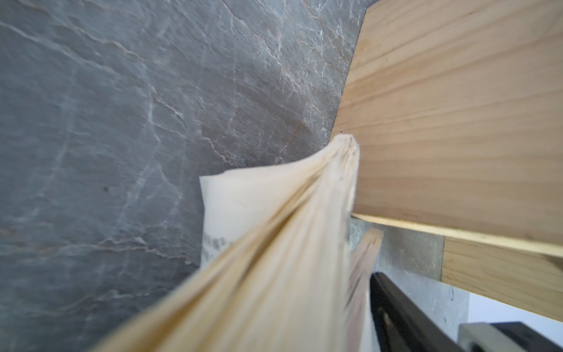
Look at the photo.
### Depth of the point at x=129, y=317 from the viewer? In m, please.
0.080 meters

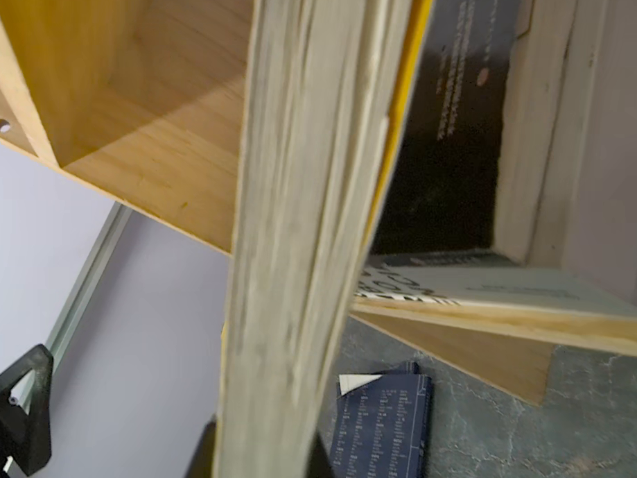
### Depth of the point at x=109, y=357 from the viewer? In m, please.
0.665 meters

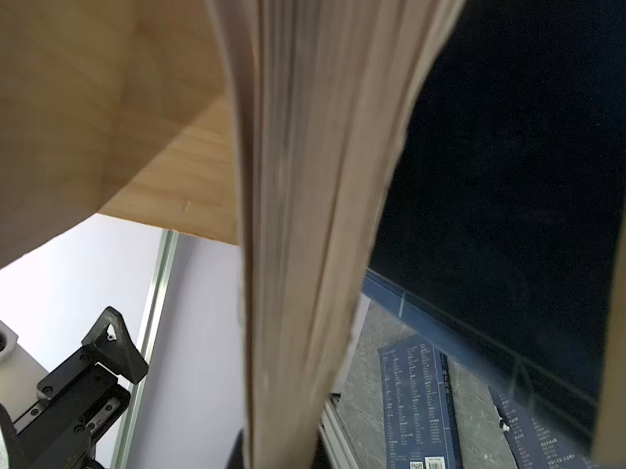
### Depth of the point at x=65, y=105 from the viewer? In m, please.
0.145 meters

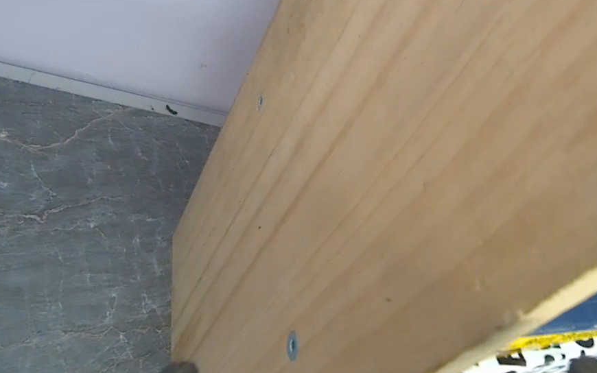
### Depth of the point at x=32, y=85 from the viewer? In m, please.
0.467 meters

